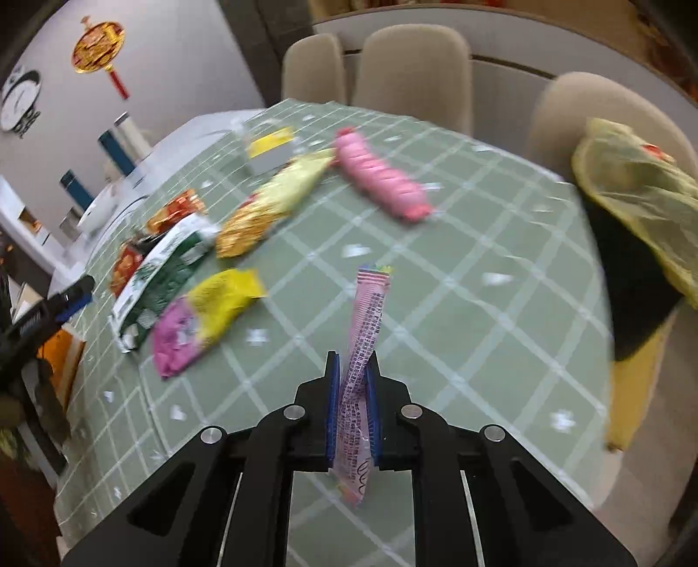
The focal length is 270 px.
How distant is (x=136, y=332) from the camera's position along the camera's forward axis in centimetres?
20.7

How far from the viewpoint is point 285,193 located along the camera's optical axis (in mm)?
227

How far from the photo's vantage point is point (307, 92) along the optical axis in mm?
991

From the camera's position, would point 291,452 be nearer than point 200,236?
Yes

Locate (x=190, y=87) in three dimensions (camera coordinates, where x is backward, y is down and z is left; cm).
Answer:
(-116.2, -137.9, 105.8)

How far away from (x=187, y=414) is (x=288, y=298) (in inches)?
4.90

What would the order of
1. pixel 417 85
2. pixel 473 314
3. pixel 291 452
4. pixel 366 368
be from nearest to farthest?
pixel 291 452 → pixel 366 368 → pixel 473 314 → pixel 417 85

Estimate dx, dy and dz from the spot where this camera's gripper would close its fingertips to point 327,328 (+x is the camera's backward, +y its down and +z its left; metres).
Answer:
(-0.049, -0.013, 0.015)

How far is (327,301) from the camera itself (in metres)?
0.189

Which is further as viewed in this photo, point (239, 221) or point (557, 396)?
point (239, 221)

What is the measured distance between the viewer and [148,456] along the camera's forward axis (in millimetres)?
151

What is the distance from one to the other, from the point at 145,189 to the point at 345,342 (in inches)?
25.04

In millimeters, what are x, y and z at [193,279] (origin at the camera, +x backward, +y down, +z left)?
(-238, -14, 156)

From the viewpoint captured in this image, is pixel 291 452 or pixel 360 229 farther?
pixel 360 229

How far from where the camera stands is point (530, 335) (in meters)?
0.141

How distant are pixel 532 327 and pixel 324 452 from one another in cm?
14.9

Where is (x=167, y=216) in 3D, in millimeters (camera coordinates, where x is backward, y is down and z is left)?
(-282, -99, 236)

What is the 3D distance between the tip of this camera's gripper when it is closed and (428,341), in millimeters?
55

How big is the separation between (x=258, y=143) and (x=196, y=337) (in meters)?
0.253

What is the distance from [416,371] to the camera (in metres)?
0.150

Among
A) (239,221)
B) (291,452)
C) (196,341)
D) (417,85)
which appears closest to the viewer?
(291,452)

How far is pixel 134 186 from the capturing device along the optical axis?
545mm

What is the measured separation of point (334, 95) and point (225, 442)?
1256 mm

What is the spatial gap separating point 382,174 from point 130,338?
0.937 feet

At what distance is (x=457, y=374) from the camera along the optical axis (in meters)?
0.143

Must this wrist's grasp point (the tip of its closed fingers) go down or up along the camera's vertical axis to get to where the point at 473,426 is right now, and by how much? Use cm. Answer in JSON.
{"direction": "down", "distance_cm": 3.8}

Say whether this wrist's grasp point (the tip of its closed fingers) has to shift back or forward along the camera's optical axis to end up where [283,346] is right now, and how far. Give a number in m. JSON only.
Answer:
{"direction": "forward", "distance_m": 0.050}
